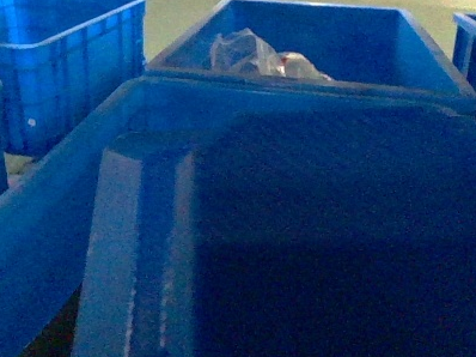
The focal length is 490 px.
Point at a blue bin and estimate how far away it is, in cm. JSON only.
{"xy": [395, 61], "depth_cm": 86.2}
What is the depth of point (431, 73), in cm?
60.4
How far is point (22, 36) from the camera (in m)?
1.042
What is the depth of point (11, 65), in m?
0.614
